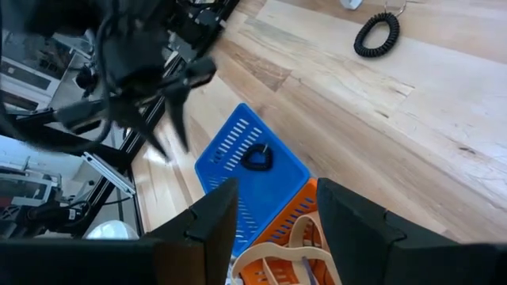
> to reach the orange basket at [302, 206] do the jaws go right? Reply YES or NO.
YES.
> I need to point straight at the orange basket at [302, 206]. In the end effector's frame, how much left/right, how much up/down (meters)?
Right: 0.034 meters, down: 0.083 meters.
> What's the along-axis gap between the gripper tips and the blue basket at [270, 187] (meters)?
0.190 meters.
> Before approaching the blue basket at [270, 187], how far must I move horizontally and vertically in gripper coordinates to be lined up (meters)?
Right: 0.009 meters, down: 0.109 meters.
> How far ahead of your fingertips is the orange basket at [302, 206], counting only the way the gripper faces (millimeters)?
109 millimeters.
